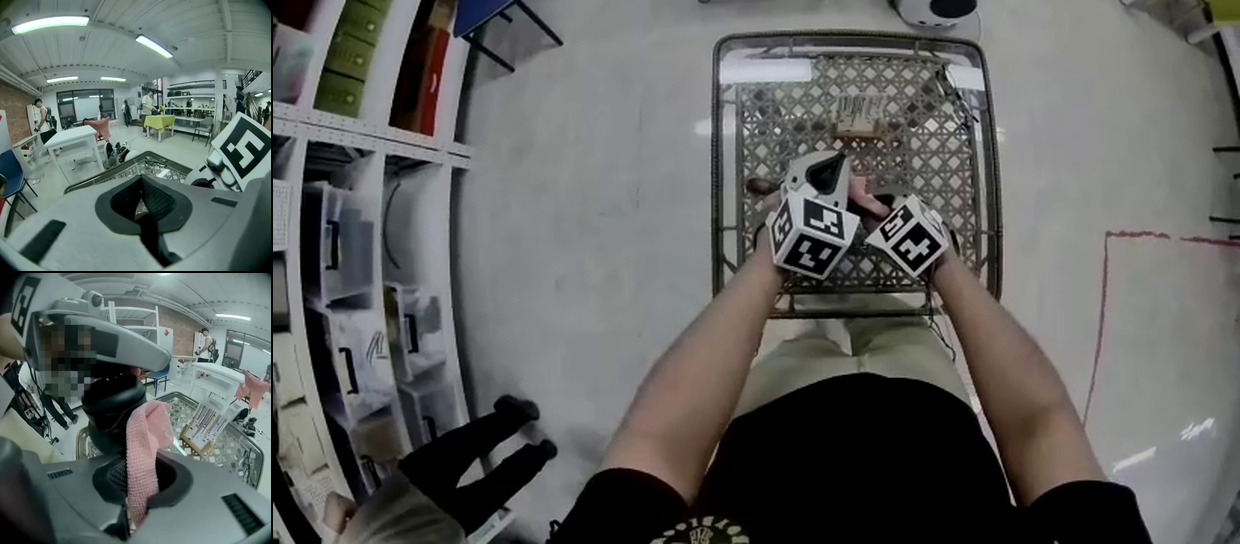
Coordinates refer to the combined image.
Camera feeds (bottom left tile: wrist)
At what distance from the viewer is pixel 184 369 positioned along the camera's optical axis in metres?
2.269

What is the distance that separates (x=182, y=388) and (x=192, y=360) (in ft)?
5.654

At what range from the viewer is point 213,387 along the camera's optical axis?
634 millimetres

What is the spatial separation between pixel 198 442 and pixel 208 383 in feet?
3.168

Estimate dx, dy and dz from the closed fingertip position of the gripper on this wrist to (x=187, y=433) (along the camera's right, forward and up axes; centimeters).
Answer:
(16.8, 11.8, -3.2)

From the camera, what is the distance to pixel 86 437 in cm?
30.4

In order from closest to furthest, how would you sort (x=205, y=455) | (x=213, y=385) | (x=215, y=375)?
(x=205, y=455) → (x=215, y=375) → (x=213, y=385)

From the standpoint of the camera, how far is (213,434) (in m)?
0.148

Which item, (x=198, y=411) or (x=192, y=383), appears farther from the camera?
(x=192, y=383)

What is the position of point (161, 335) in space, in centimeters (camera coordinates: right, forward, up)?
(55.6, 142.6, 173.0)

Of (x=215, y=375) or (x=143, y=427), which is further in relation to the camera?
(x=215, y=375)

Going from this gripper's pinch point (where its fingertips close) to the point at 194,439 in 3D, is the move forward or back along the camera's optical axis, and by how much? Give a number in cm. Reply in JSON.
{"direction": "forward", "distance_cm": 9.8}

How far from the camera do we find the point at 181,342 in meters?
2.231

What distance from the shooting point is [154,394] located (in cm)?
174.6

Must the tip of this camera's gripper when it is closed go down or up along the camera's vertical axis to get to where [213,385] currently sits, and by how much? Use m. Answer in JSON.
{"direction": "up", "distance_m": 0.334}

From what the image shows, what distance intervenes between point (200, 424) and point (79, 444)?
0.428 metres

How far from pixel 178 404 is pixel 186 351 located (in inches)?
145.10

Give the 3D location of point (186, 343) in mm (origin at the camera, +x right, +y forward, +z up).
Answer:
(2008, 2312, 2689)

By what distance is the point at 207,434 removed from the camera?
0.546ft

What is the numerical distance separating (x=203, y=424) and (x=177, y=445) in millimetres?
114

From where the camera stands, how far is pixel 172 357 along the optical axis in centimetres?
210.8

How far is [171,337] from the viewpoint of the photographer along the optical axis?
1.509 m

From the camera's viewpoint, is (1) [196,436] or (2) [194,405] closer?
(1) [196,436]

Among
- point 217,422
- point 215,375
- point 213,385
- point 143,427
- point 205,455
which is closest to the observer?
point 143,427

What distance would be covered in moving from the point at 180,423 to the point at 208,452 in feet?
0.526

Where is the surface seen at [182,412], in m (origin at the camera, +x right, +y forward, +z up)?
(0.228, 0.349, -0.020)

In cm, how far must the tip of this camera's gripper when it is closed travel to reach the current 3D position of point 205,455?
25.7
